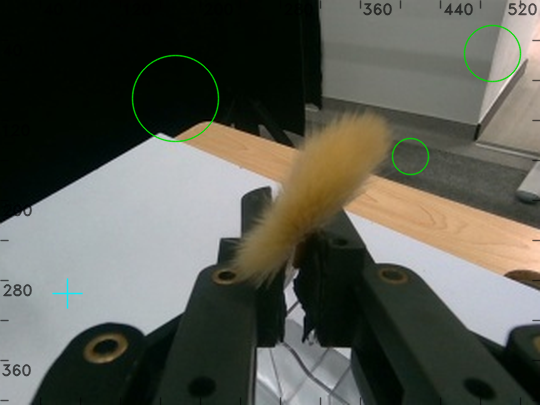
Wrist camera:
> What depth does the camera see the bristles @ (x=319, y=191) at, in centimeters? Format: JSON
{"answer_cm": 7.4}
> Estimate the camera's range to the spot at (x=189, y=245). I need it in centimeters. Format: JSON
{"answer_cm": 40.5}
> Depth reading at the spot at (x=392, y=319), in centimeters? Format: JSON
{"answer_cm": 6.2}
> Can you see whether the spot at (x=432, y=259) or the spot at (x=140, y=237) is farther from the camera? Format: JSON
{"answer": "spot at (x=140, y=237)"}
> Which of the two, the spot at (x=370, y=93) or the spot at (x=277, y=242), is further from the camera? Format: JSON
{"answer": "spot at (x=370, y=93)"}
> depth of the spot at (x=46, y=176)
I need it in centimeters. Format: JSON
{"answer_cm": 87.9}
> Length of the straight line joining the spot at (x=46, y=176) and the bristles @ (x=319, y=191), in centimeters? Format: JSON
{"answer_cm": 98.6}
